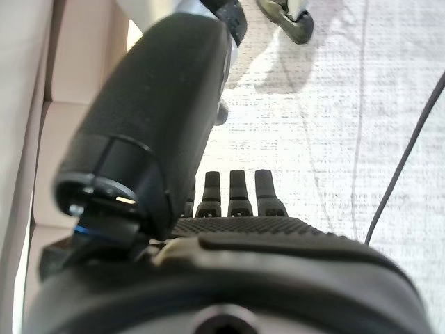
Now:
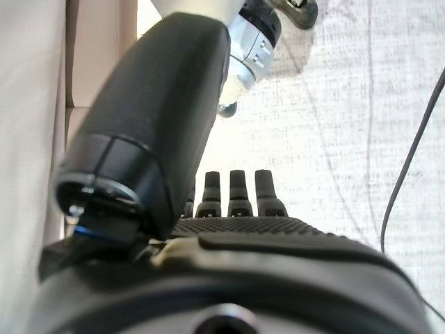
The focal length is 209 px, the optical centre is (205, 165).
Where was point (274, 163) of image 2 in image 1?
hidden
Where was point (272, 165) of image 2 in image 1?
hidden
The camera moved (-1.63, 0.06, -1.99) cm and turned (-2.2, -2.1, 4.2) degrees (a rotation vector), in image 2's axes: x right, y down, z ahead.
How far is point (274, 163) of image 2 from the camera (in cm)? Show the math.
In image 1: hidden, so can't triangulate
Depth ≈ 58.0 cm
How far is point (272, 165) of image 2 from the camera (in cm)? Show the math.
In image 1: hidden, so can't triangulate
Depth ≈ 58.2 cm
